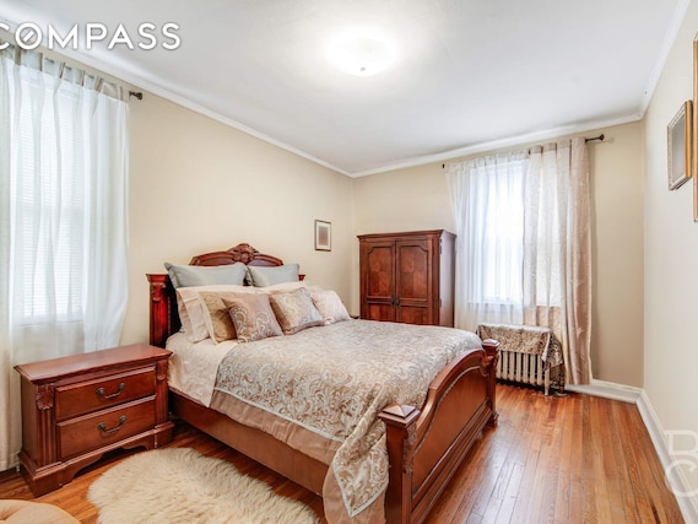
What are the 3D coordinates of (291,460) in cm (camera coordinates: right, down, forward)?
(-30, 105, 172)

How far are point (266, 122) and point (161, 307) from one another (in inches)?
78.6

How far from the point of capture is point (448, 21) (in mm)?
1876

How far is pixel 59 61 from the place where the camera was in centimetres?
219

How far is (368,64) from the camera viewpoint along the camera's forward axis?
218 centimetres

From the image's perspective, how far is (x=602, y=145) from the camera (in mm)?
3175

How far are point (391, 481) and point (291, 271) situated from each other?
243cm

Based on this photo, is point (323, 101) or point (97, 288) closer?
point (97, 288)

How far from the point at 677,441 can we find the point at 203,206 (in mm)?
3748

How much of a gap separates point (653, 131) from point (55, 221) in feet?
14.5

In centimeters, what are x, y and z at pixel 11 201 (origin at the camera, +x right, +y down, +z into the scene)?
(-199, -35, 196)

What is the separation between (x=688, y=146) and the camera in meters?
1.70

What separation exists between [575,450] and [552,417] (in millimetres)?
519

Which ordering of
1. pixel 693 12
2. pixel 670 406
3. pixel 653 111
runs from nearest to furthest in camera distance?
pixel 693 12
pixel 670 406
pixel 653 111

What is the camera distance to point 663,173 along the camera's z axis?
7.53 feet

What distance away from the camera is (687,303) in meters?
1.73

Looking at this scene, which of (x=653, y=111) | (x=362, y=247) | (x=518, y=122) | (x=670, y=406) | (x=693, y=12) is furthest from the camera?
(x=362, y=247)

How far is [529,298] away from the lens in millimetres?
3437

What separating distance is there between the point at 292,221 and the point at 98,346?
2250 millimetres

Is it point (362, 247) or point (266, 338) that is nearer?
point (266, 338)

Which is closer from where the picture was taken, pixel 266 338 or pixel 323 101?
pixel 266 338

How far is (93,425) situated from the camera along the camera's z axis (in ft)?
6.41

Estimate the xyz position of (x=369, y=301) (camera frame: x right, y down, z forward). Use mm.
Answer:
(270, 502, 4152)
